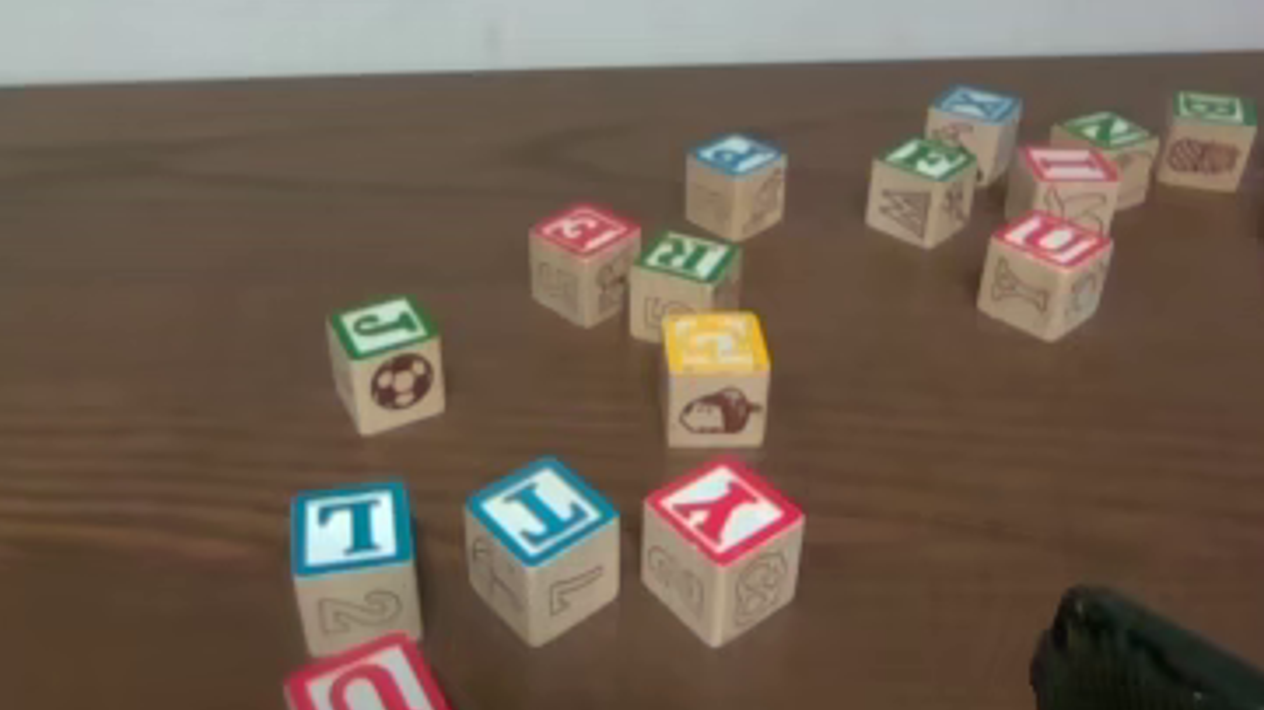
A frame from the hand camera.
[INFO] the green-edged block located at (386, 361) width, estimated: 3 cm
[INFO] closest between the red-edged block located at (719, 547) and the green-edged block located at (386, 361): The red-edged block
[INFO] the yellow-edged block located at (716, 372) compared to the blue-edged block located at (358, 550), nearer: The blue-edged block
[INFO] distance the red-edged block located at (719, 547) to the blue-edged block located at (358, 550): 9 cm
